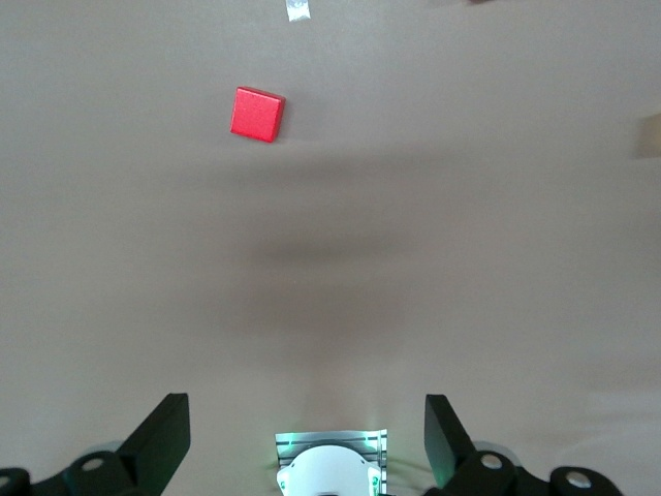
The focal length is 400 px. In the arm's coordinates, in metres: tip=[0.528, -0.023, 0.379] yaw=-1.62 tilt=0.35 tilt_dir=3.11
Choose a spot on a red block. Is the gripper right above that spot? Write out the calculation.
Red block: pixel (258, 109)
Where the gripper would land: (322, 175)
Gap right in the picture: about -0.067 m
Gap up in the picture: about 0.086 m
Picture right, in the arm's axes = (cos(yaw), sin(yaw)) = (cos(-1.62), sin(-1.62)) = (-0.049, -0.999)
Picture up, in the arm's axes = (-sin(yaw), cos(yaw)) = (0.999, -0.049)
Move = gap right * picture right + gap up * picture up = -0.067 * (-0.049, -0.999) + 0.086 * (0.999, -0.049) = (0.089, 0.063) m
Goal = tip + move = (0.528, -0.023) + (0.089, 0.063) = (0.617, 0.040) m
Length of the move = sqrt(0.089^2 + 0.063^2) = 0.109 m
Lined up (within 0.02 m)? 0.109 >= 0.02, so no
